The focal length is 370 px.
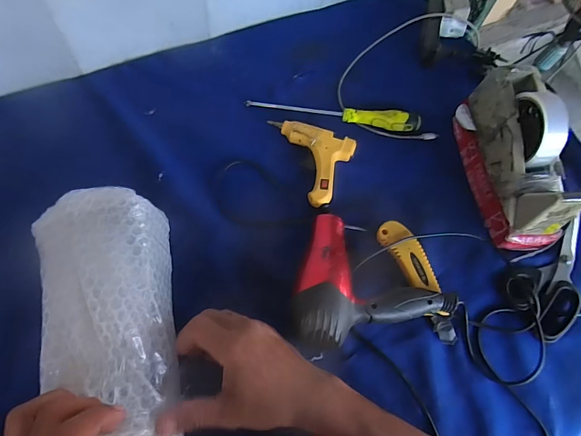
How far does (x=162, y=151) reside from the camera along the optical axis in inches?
18.96

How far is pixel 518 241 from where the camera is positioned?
17.94 inches

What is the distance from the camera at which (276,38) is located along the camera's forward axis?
0.584 m

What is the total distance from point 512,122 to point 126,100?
507mm

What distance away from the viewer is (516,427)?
1.266ft

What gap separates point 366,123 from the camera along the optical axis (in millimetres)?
527

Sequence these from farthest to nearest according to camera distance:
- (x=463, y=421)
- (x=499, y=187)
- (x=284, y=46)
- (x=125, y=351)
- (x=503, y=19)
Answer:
(x=503, y=19) > (x=284, y=46) > (x=499, y=187) > (x=463, y=421) > (x=125, y=351)

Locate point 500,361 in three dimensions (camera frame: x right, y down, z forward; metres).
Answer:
(0.231, 0.158, 0.411)

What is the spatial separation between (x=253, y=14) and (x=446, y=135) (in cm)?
36.0

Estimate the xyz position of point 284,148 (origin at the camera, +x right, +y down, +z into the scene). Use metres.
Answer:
(-0.009, -0.096, 0.506)

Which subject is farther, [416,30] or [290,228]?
[416,30]

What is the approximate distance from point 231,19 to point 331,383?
54.2 cm

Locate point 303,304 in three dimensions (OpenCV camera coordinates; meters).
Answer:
(0.013, 0.088, 0.371)

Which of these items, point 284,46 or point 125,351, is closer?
point 125,351

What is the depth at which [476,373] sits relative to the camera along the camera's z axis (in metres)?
0.403

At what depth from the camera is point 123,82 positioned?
0.532m

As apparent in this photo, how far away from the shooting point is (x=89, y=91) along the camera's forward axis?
0.523 m

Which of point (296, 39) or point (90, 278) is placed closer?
point (90, 278)

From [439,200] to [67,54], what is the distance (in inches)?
21.62

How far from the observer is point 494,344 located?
0.417 meters

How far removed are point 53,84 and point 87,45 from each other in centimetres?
7.9

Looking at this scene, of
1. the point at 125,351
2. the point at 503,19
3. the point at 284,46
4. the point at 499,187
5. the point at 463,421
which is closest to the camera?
the point at 125,351

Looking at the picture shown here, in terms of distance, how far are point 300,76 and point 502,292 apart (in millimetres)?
401
